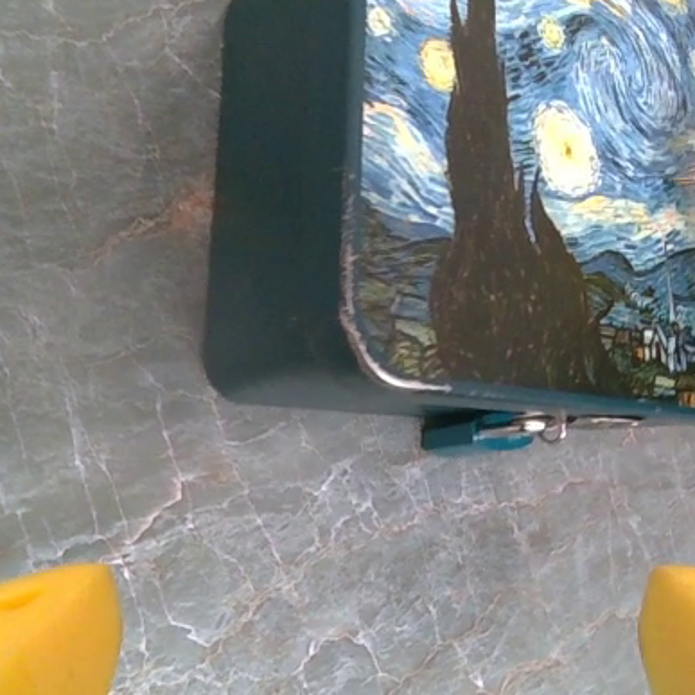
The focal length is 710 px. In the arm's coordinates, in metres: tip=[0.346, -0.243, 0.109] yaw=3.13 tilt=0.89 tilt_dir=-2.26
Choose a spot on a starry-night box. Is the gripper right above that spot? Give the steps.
Starry-night box: pixel (523, 175)
Where the gripper would land: (140, 547)
Gap right in the picture: about 0.055 m
Gap up in the picture: about 0.081 m
Picture right, in the arm's axes = (cos(yaw), sin(yaw)) = (cos(3.13), sin(3.13)) = (-1.000, 0.012)
Picture up, in the arm's axes = (-sin(yaw), cos(yaw)) = (-0.012, -1.000)
Move = gap right * picture right + gap up * picture up = 0.055 * (-1.000, 0.012) + 0.081 * (-0.012, -1.000) = (-0.056, -0.080) m
Target = tip + move = (0.346, -0.243) + (-0.056, -0.080) = (0.290, -0.323) m
Length of the move = sqrt((-0.056)^2 + (-0.080)^2) = 0.098 m
Lined up (within 0.02 m)? 0.098 >= 0.02, so no
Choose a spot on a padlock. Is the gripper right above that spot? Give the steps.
Padlock: pixel (491, 430)
Where the gripper would land: (140, 547)
Gap right in the picture: about 0.084 m
Gap up in the picture: about 0.028 m
Picture right, in the arm's axes = (cos(yaw), sin(yaw)) = (cos(3.13), sin(3.13)) = (-1.000, 0.012)
Picture up, in the arm's axes = (-sin(yaw), cos(yaw)) = (-0.012, -1.000)
Move = gap right * picture right + gap up * picture up = 0.084 * (-1.000, 0.012) + 0.028 * (-0.012, -1.000) = (-0.084, -0.027) m
Target = tip + move = (0.346, -0.243) + (-0.084, -0.027) = (0.262, -0.270) m
Length of the move = sqrt((-0.084)^2 + (-0.027)^2) = 0.088 m
Lined up (within 0.02 m)? 0.088 >= 0.02, so no
